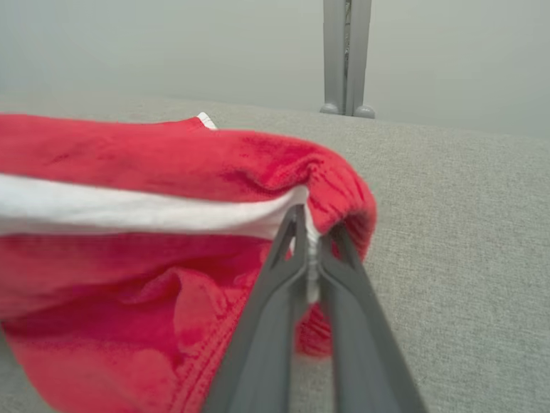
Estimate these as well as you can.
Find the distance between the point at <25, 201> and the camera.
11.4 centimeters.
Nearer to camera: the point at <482, 218>, or the point at <265, 298>?
The point at <265, 298>.
What's the distance to the point at <538, 155> from the camera position?
29.6 centimeters.
